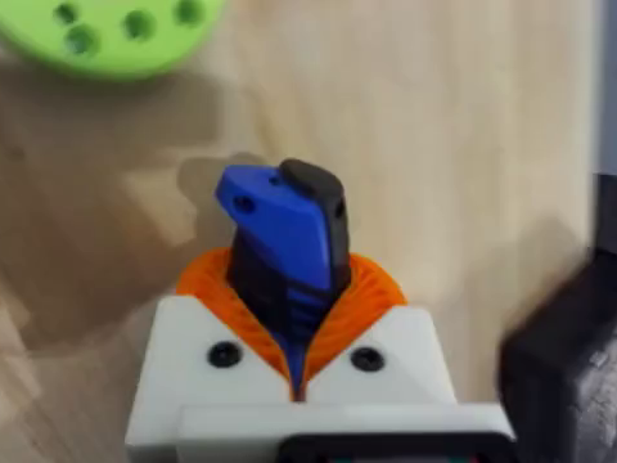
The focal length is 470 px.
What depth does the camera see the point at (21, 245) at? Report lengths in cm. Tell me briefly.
The point at (21, 245) is at a depth of 16.1 cm.
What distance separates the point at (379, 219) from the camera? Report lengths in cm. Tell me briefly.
The estimated depth of the point at (379, 219) from the camera is 27.6 cm.
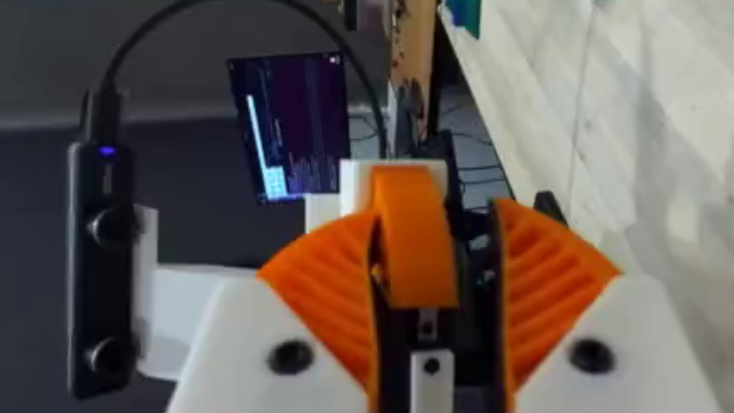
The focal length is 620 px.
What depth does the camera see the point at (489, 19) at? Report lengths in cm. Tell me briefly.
The point at (489, 19) is at a depth of 62.7 cm.
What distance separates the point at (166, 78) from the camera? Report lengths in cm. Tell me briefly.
The estimated depth of the point at (166, 78) from the camera is 469.3 cm.
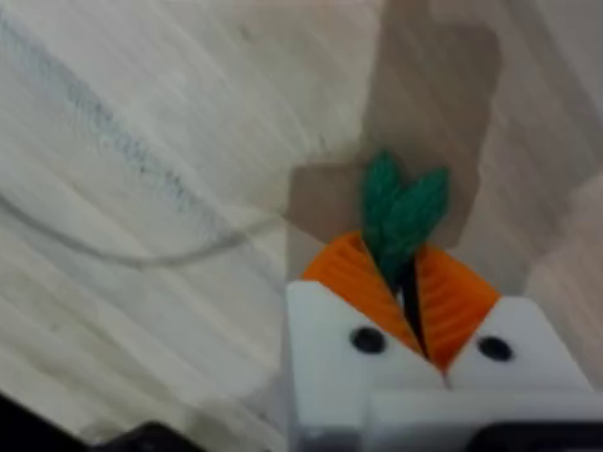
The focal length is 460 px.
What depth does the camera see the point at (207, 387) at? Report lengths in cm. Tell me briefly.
The point at (207, 387) is at a depth of 27.5 cm.
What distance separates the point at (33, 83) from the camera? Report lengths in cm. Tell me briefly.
The estimated depth of the point at (33, 83) from the camera is 17.7 cm.
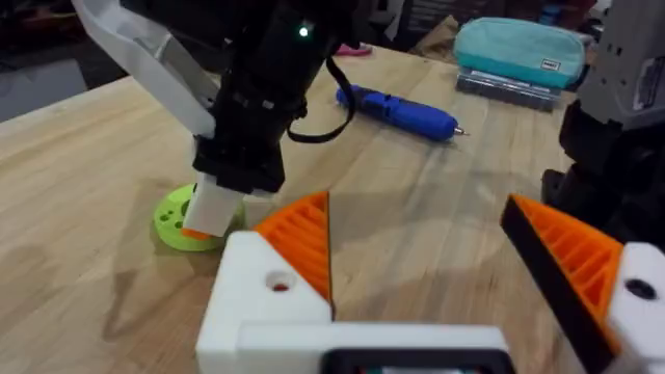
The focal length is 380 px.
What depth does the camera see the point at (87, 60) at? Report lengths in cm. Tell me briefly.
The point at (87, 60) is at a depth of 279.5 cm.
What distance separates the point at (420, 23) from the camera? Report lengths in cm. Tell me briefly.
The estimated depth of the point at (420, 23) from the camera is 170.4 cm.
